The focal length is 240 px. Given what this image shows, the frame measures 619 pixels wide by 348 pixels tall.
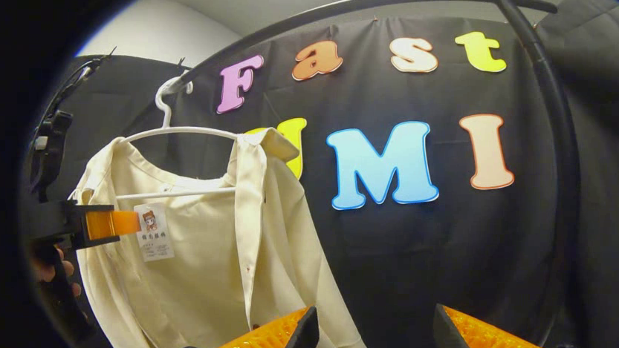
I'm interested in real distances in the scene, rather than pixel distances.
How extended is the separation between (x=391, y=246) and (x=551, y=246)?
0.701 m

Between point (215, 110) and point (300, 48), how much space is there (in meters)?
0.527

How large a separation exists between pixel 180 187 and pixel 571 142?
1140 mm

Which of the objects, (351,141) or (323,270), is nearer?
(323,270)

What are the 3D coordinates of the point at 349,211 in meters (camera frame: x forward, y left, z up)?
(0.852, -0.146, -0.157)

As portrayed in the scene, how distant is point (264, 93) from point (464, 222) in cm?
104.4

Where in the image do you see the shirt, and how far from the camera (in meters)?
[210, 264], 0.307 meters

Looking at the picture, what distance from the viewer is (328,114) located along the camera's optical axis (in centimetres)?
91.2

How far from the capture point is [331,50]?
0.963 metres

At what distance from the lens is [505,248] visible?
64.7 cm

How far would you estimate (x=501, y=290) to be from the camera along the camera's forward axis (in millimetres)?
633

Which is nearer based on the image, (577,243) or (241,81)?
(577,243)

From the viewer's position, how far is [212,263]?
1.009 ft

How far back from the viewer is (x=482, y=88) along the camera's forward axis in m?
0.739

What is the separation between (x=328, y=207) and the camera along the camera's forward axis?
0.881 metres

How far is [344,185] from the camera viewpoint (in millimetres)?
854

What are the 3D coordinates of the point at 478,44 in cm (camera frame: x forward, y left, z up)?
(77.4, -71.4, 76.9)

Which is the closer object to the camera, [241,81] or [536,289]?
[536,289]
